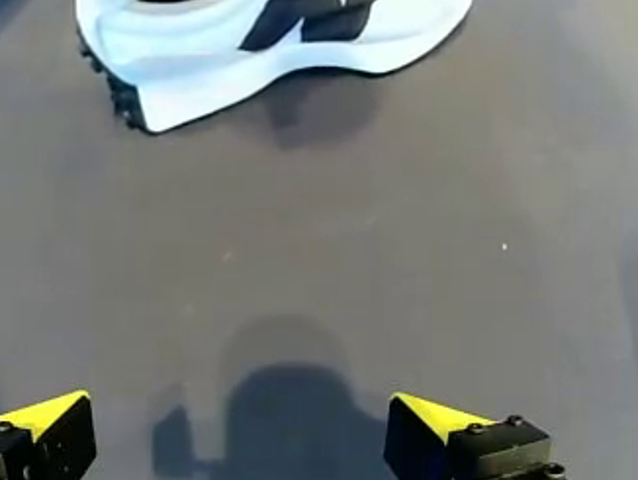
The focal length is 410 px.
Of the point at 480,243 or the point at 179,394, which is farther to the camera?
the point at 480,243

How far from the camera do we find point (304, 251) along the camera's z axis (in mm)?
229

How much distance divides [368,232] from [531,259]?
10.9 cm

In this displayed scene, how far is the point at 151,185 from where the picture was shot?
0.235 meters

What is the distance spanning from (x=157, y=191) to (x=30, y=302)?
0.110 meters

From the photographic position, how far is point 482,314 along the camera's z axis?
226mm

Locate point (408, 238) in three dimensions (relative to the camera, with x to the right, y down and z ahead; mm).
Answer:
(52, -1, 235)

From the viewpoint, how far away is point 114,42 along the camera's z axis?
0.592 feet

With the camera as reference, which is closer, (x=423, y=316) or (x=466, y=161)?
(x=423, y=316)

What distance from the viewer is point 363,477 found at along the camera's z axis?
197 mm

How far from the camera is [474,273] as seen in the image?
0.232m

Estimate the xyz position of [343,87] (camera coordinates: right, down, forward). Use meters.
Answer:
(0.019, -0.101, 0.262)

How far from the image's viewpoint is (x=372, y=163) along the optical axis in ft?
0.811

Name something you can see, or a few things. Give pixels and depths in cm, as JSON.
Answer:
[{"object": "dark side logo", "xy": [273, 4], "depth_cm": 19.5}]

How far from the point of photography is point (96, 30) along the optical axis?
170 millimetres

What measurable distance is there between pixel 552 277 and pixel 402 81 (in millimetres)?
163

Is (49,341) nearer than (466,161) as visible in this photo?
Yes

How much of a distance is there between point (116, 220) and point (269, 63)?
13.6 cm
